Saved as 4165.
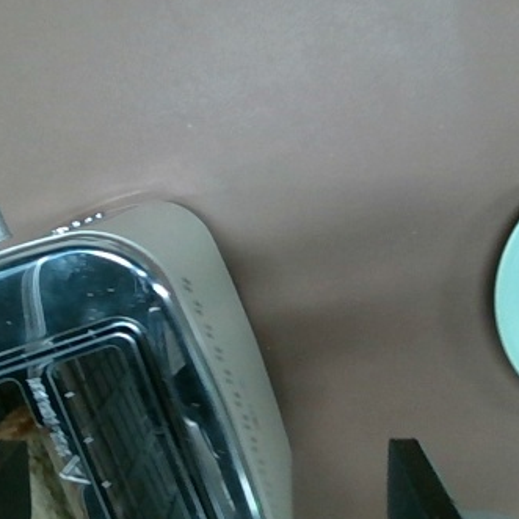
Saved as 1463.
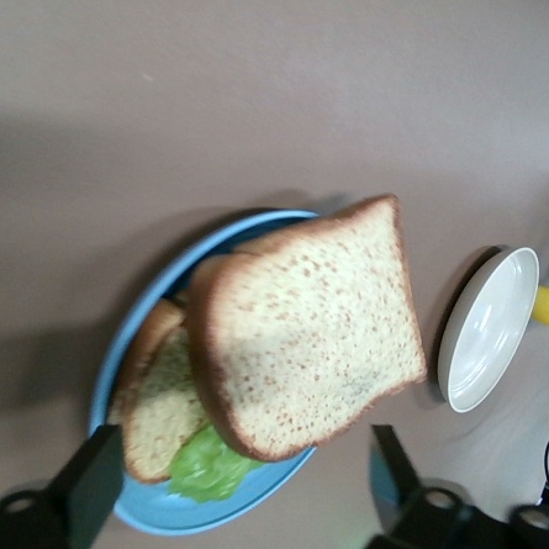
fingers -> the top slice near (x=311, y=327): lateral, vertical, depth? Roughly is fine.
You'd move 3 cm to the right, 2 cm up and 7 cm forward.

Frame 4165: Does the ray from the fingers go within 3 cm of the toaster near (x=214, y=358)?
yep

